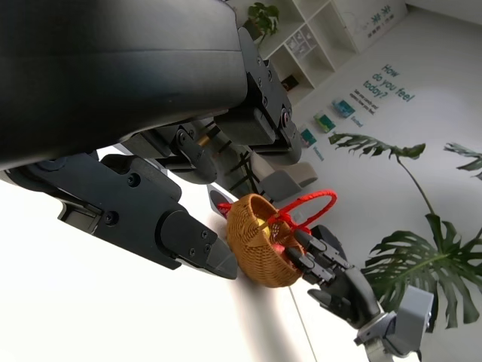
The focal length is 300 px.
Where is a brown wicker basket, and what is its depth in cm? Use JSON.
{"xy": [265, 267], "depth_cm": 50.4}
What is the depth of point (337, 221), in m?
2.918
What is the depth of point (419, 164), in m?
2.672
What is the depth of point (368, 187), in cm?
287.6
